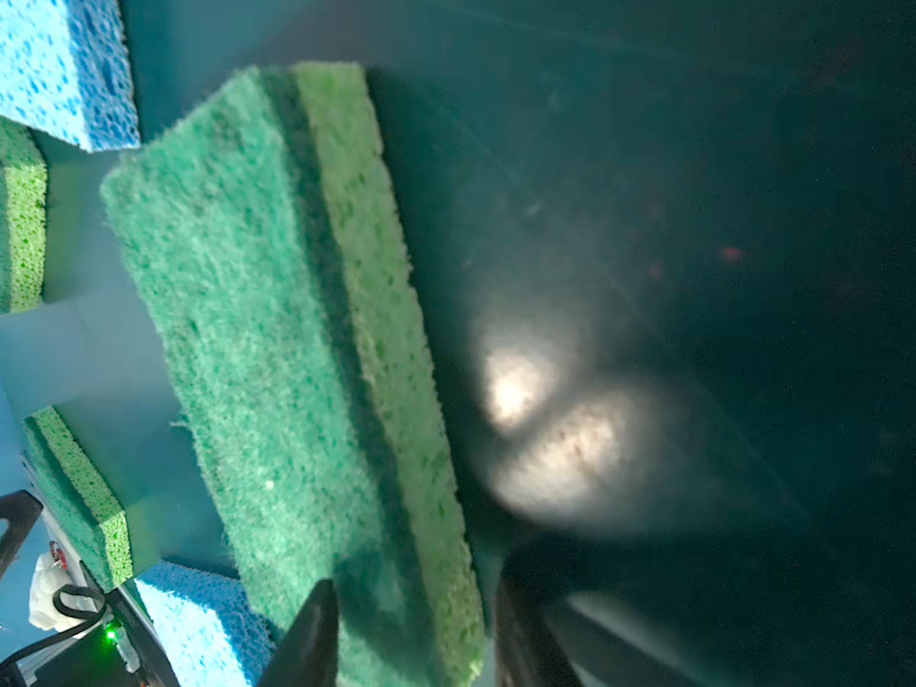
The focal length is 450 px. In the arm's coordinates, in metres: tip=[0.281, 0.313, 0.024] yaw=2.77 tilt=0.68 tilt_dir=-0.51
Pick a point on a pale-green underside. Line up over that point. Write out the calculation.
Pale-green underside: at (274, 334)
Spot straight below the gripper: (406, 610)
Gap right in the image: about -0.021 m
Gap up in the image: about 0.055 m
Image right, in the arm's axes = (cos(yaw), sin(yaw)) = (cos(2.77), sin(2.77)) = (-0.932, 0.363)
Image up, in the arm's axes = (-sin(yaw), cos(yaw)) = (-0.363, -0.932)
Move = gap right * image right + gap up * image up = -0.021 * (-0.932, 0.363) + 0.055 * (-0.363, -0.932) = (0.000, -0.059) m
Target = tip + move = (0.281, 0.313) + (0.000, -0.059) = (0.281, 0.254) m
Distance to move = sqrt(0.000^2 + (-0.059)^2) = 0.059 m
Lined up before the move (within 0.02 m)? 0.059 >= 0.02, so no
